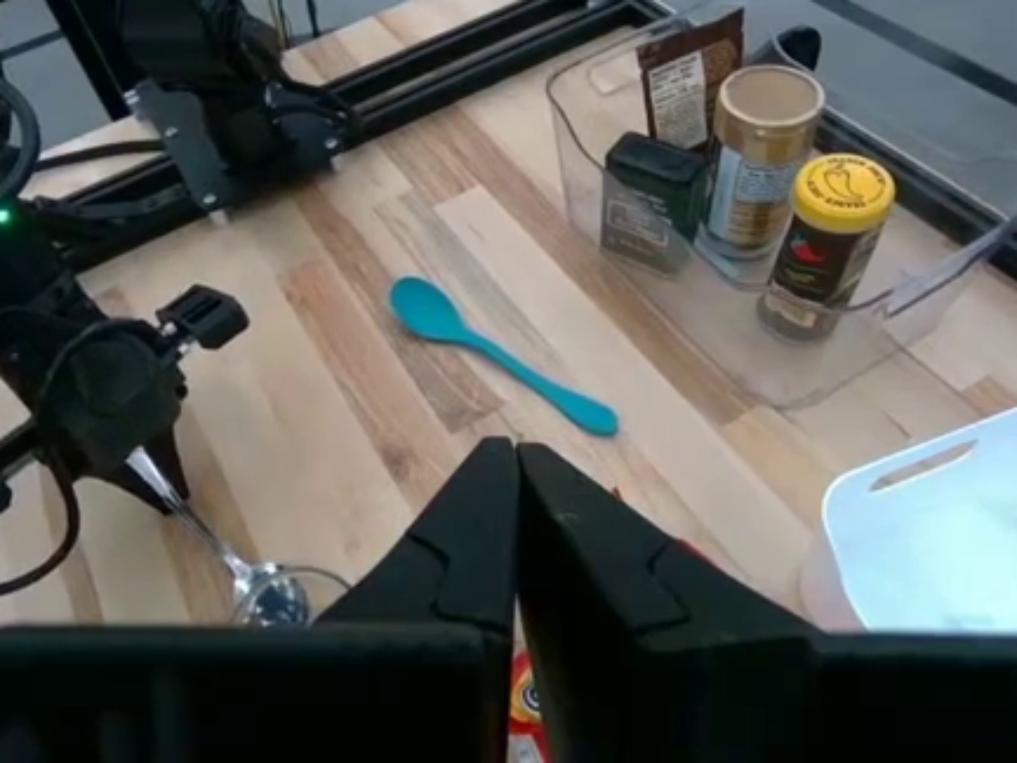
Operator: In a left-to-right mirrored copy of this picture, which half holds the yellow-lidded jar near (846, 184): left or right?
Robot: left
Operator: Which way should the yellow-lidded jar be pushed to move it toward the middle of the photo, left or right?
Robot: left
